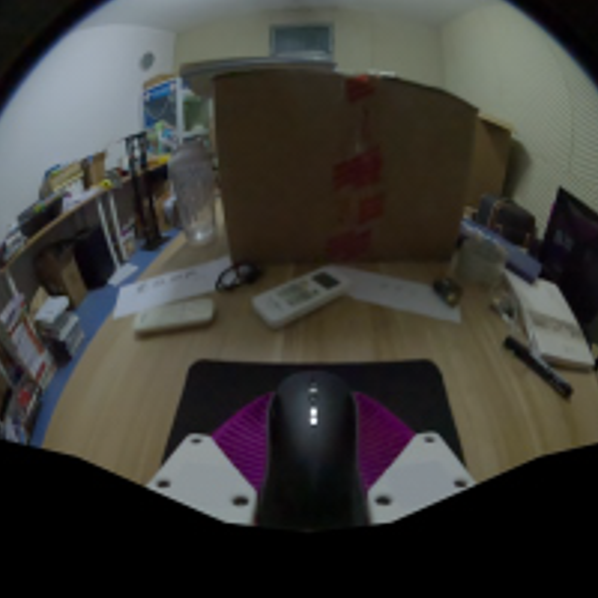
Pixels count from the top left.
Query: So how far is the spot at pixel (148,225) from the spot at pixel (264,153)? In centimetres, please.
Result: 238.3
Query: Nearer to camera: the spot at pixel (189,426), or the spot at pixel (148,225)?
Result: spot at pixel (189,426)
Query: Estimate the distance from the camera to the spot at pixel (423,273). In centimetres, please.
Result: 41.1
